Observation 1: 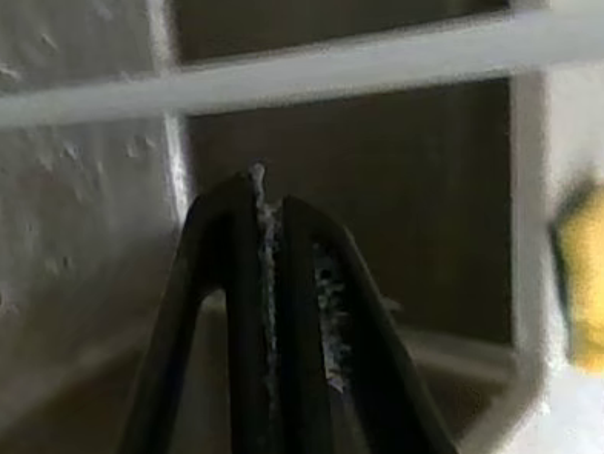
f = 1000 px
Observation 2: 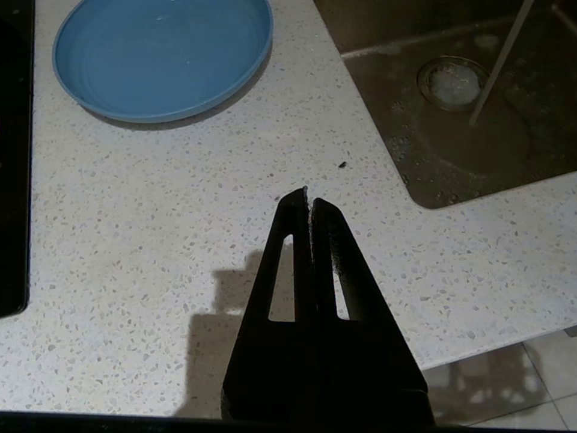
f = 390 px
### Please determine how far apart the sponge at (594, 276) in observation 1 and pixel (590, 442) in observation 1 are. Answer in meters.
0.130 metres

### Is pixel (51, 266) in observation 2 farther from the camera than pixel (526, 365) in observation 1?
No

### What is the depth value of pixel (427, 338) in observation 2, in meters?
0.256 metres

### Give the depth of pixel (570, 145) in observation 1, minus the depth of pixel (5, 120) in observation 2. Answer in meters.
0.190 metres

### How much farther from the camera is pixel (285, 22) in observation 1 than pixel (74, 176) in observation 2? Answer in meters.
0.239 metres

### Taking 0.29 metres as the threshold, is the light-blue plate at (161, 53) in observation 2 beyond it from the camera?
Yes

